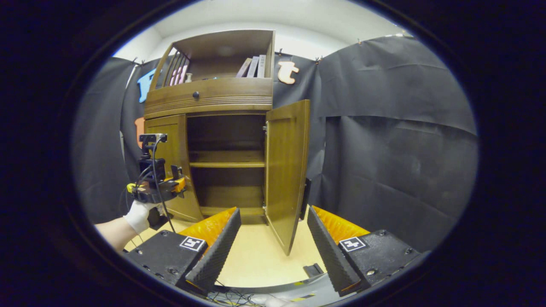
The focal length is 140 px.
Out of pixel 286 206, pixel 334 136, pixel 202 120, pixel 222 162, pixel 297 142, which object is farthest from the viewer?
pixel 334 136

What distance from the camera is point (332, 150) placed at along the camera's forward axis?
42.72 inches

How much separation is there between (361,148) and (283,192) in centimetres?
67.8

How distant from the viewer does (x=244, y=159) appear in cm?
60.6

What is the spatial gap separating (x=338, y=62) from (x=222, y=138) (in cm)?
114.7

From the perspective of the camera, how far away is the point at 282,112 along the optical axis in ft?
1.092

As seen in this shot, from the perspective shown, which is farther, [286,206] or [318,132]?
[318,132]

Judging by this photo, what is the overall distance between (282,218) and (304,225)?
13.42 inches

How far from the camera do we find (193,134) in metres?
0.752

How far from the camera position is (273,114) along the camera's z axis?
1.341 ft

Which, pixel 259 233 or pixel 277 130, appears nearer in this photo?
pixel 277 130

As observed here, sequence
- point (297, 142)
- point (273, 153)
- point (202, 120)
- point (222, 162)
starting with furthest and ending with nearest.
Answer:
point (202, 120)
point (222, 162)
point (273, 153)
point (297, 142)

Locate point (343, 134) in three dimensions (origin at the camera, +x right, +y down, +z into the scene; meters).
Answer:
(0.511, -0.186, 0.900)

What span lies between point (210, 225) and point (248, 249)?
51.3 centimetres

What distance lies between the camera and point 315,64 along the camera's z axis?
41.69 inches

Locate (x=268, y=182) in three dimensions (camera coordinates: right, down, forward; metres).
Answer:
(-0.022, 0.117, 0.541)

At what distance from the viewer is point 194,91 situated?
402 mm

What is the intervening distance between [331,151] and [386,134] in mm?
570

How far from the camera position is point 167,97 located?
376 millimetres

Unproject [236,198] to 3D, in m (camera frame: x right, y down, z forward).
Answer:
(-0.218, 0.276, 0.747)

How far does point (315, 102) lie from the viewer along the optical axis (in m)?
1.146

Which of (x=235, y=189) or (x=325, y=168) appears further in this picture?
(x=325, y=168)

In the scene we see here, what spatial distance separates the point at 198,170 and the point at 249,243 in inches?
24.71
